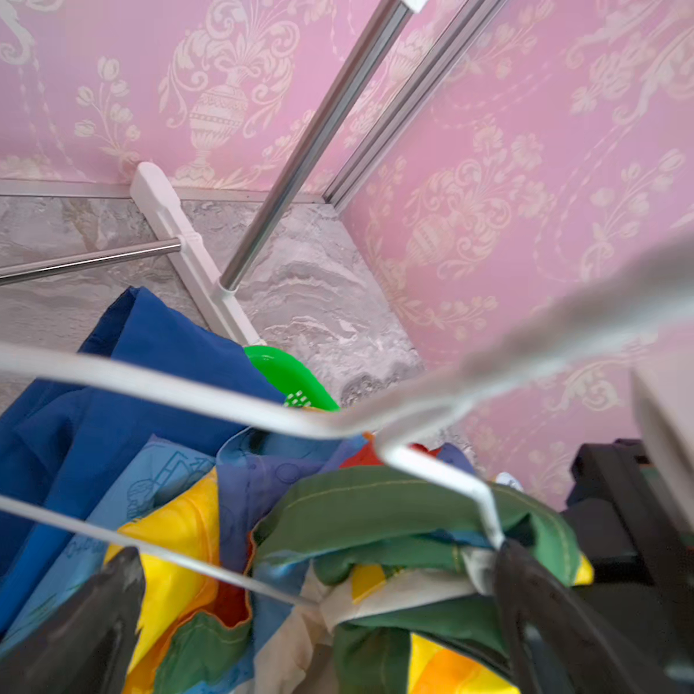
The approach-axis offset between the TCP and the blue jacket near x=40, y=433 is 4 in.
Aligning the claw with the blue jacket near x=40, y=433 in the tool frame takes 6 in left and 2 in down.
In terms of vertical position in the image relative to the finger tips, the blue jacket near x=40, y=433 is further up.
